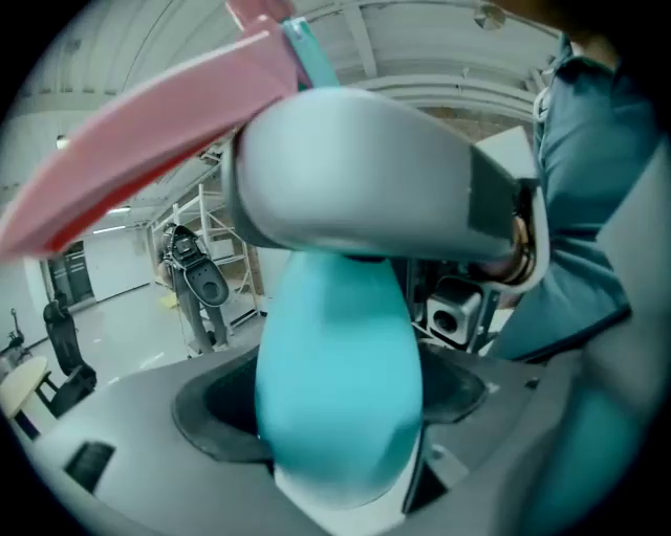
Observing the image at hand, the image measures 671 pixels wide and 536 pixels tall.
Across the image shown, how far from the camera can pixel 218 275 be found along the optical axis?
130.0cm

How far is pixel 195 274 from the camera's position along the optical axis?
1086 millimetres

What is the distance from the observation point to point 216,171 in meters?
1.690
